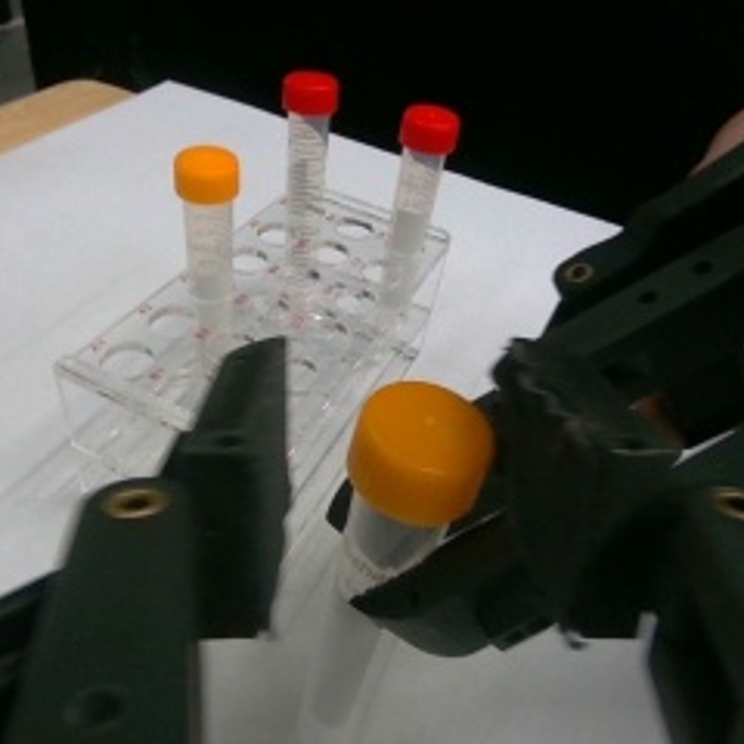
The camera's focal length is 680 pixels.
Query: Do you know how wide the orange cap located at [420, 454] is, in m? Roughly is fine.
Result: 0.02 metres, roughly.
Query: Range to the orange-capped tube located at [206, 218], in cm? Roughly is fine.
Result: It's 22 centimetres away.
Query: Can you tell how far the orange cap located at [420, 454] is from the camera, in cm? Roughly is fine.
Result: Somewhere near 10 centimetres.
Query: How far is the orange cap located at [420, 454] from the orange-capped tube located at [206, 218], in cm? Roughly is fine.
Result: About 15 centimetres apart.
